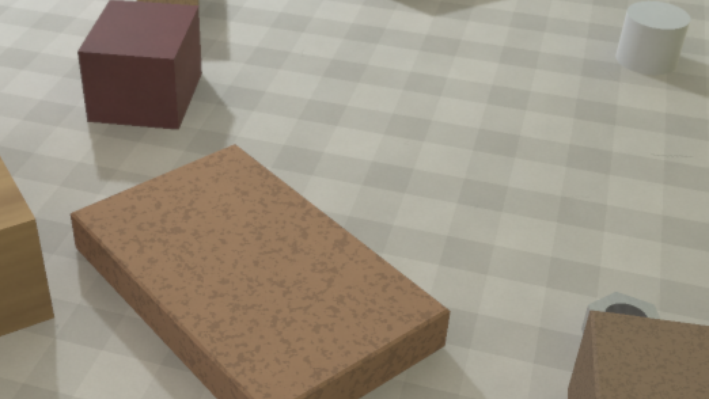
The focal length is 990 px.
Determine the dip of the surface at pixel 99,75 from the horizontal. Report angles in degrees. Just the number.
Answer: 90
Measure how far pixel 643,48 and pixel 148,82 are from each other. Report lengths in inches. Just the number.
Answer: 8
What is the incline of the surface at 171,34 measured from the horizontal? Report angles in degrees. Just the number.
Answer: 0
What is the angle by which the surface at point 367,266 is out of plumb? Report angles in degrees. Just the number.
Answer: 90
